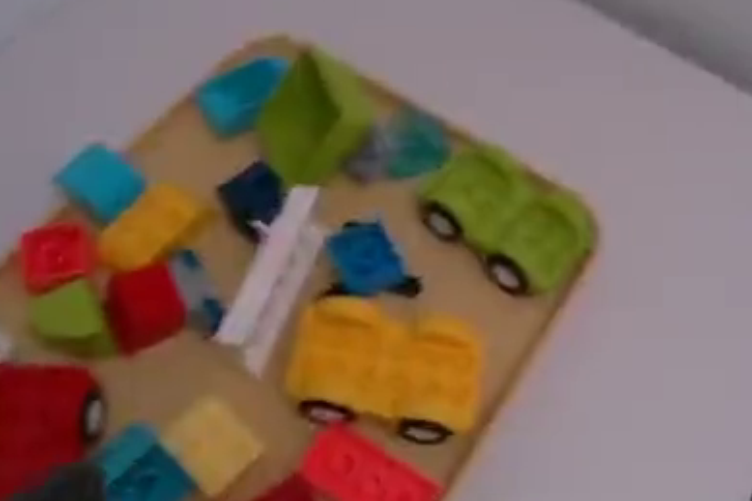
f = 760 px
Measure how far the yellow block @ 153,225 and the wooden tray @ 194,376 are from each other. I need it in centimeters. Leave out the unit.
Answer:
8.6
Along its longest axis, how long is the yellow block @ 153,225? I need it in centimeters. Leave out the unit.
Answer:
5.9
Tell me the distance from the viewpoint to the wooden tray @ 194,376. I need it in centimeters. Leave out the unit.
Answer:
39.0
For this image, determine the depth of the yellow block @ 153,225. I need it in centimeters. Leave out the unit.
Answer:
41.2
